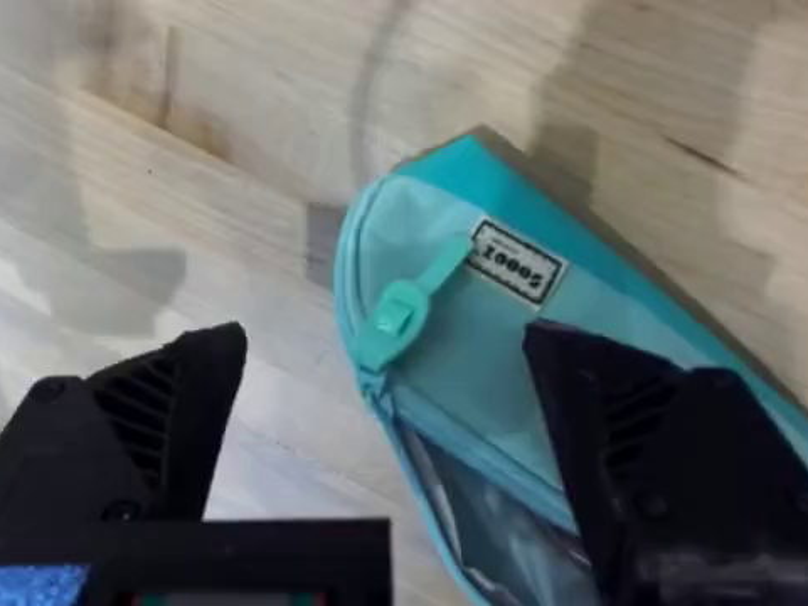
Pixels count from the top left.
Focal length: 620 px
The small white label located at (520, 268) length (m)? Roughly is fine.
0.03 m.

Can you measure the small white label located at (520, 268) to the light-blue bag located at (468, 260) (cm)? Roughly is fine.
2 cm.

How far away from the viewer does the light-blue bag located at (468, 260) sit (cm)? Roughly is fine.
21 cm.

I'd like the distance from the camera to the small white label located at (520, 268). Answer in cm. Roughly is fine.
21 cm.

